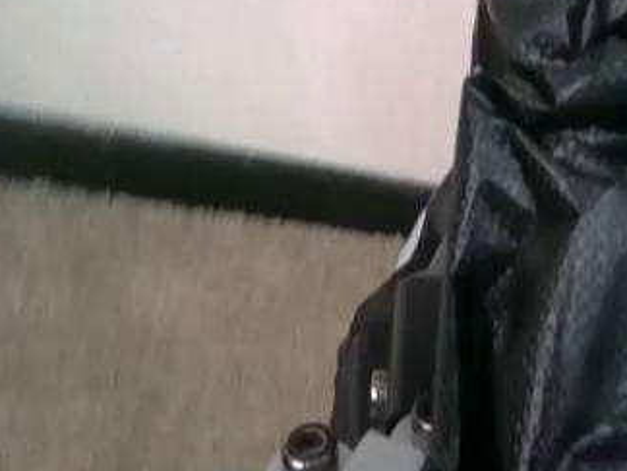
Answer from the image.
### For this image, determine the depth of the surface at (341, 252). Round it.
About 59 centimetres.

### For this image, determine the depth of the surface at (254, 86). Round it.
About 51 centimetres.

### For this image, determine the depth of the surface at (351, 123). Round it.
About 54 centimetres.

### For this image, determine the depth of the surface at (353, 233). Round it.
About 61 centimetres.

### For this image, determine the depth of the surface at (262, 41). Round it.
About 49 centimetres.

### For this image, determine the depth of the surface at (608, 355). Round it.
About 8 centimetres.

